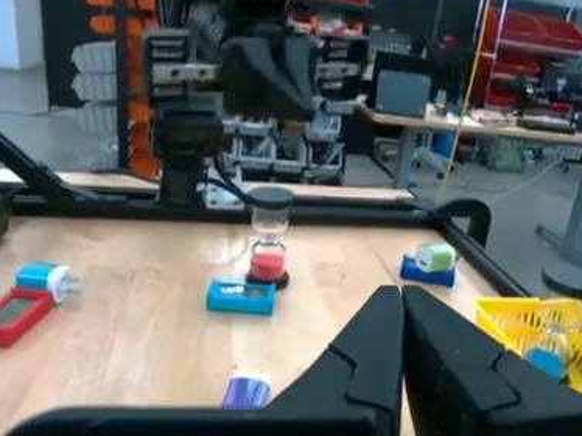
> To keep the red digital timer at (2, 324) in the shot while discarding one half, left or right, which half goes?
[A] left [B] right
[B]
> Which way should the red digital timer at (2, 324) slide to get closer to the centre of the photo, right or left?
[A] left [B] right
[B]
